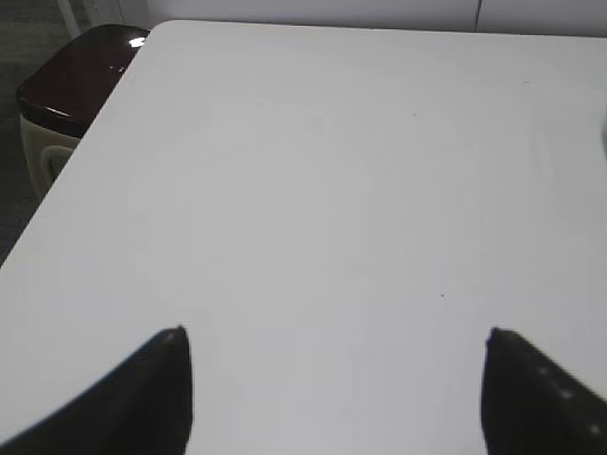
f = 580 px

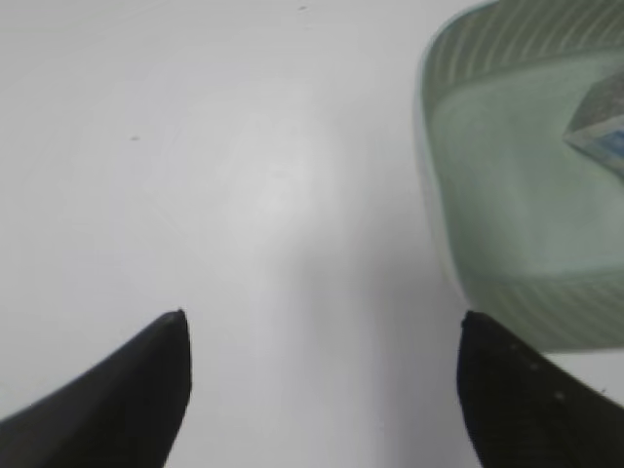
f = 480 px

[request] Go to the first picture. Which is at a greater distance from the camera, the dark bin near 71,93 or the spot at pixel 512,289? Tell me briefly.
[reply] The more distant is the dark bin near 71,93.
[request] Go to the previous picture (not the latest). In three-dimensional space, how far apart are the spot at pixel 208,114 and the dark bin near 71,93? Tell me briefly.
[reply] Estimated: 37.6 cm.
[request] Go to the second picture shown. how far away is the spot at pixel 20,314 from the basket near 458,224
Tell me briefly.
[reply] About 27.4 cm apart.
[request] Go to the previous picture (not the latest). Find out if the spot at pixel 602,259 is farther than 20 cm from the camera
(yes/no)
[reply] yes
